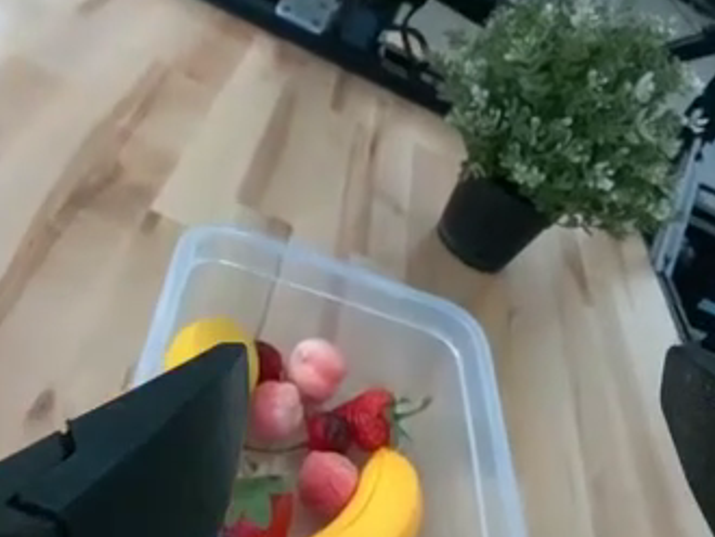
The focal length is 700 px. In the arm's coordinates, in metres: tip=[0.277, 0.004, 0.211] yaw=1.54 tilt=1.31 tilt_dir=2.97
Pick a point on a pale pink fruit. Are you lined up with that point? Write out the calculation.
Pale pink fruit: at (315, 371)
Where the gripper would land if lowered vertically: below the picture
Error right in the picture ≈ 0.036 m
Error up in the picture ≈ 0.181 m
Picture right, in the arm's axes = (cos(yaw), sin(yaw)) = (cos(1.54), sin(1.54)) = (0.031, 1.000)
Picture up, in the arm's axes = (-sin(yaw), cos(yaw)) = (-1.000, 0.031)
Move = error right * picture right + error up * picture up = 0.036 * (0.031, 1.000) + 0.181 * (-1.000, 0.031) = (-0.180, 0.042) m
Target = tip + move = (0.277, 0.004) + (-0.180, 0.042) = (0.097, 0.046) m
Length of the move = sqrt((-0.180)^2 + 0.042^2) = 0.185 m
Lined up (within 0.02 m)? 0.185 >= 0.02, so no
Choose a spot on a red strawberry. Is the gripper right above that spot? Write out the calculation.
Red strawberry: at (256, 522)
Where the gripper would land if lowered vertically: below the picture
Error right in the picture ≈ 0.020 m
Error up in the picture ≈ 0.092 m
Picture right, in the arm's axes = (cos(yaw), sin(yaw)) = (cos(1.54), sin(1.54)) = (0.031, 1.000)
Picture up, in the arm's axes = (-sin(yaw), cos(yaw)) = (-1.000, 0.031)
Move = error right * picture right + error up * picture up = 0.020 * (0.031, 1.000) + 0.092 * (-1.000, 0.031) = (-0.091, 0.023) m
Target = tip + move = (0.277, 0.004) + (-0.091, 0.023) = (0.186, 0.027) m
Length of the move = sqrt((-0.091)^2 + 0.023^2) = 0.094 m
Lined up (within 0.02 m)? 0.094 >= 0.02, so no
